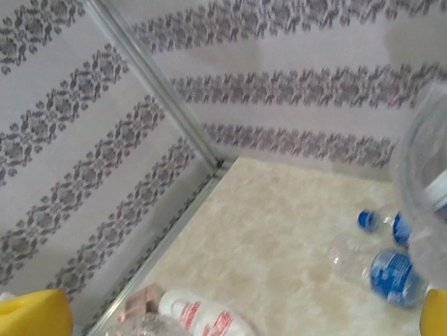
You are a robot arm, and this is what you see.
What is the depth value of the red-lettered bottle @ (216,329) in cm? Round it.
About 57 cm
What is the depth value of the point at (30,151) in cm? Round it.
About 72 cm
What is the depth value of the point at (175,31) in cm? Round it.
About 70 cm
